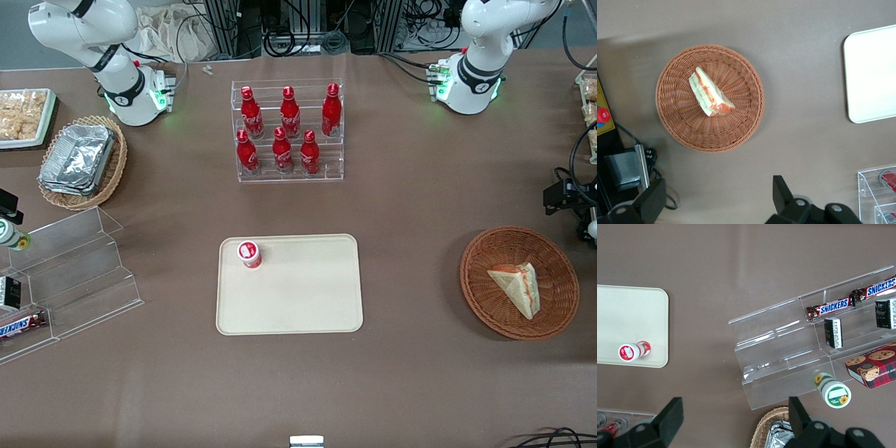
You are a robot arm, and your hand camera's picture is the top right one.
the sandwich at (710, 92) depth: 43.7 cm
Distance (the yellow emergency-stop box at (597, 112), the round reddish-brown basket at (679, 131)): 20.0 cm
the beige tray at (873, 73) distance from viewpoint: 53.8 cm
depth reading for the round reddish-brown basket at (679, 131): 52.2 cm
depth to the yellow emergency-stop box at (597, 112): 46.0 cm
range the beige tray at (873, 73) to the sandwich at (710, 92): 47.6 cm
nearer to lens (the point at (689, 51) / the point at (611, 218)): the point at (611, 218)
sensor-to-point at (743, 93) distance: 53.3 cm
